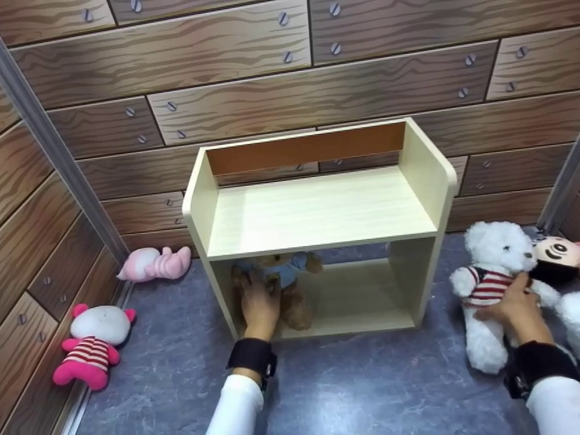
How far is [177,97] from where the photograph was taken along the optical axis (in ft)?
2.213

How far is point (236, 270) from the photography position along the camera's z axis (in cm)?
72.2

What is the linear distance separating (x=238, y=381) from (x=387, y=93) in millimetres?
617

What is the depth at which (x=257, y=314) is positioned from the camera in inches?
24.78

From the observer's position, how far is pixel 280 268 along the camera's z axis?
72.9cm

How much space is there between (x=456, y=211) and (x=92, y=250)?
982 mm

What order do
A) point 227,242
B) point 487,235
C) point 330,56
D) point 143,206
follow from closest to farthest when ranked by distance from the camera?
point 227,242 < point 330,56 < point 487,235 < point 143,206

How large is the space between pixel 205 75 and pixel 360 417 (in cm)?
71.8

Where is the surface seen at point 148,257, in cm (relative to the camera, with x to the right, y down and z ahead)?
(-39.3, 11.1, 88.9)

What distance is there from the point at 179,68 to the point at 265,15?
7.71 inches

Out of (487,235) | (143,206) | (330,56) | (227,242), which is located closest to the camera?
(227,242)

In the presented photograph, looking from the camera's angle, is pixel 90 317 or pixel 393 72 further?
pixel 90 317

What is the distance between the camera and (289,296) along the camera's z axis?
2.501ft

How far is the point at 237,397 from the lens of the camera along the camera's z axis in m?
0.521

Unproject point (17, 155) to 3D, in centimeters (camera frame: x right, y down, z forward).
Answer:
(-56.3, -12.8, 63.7)

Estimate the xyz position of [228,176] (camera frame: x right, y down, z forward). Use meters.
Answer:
(-0.156, -0.103, 0.822)

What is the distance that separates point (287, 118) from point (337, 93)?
116mm

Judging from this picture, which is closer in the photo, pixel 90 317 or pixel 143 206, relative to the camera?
pixel 90 317

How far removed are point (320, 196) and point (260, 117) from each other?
0.759 feet

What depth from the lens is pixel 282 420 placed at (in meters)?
0.622

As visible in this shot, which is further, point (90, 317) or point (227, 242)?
point (90, 317)

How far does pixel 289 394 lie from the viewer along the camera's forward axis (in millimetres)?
655

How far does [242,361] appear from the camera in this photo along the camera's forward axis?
566 millimetres
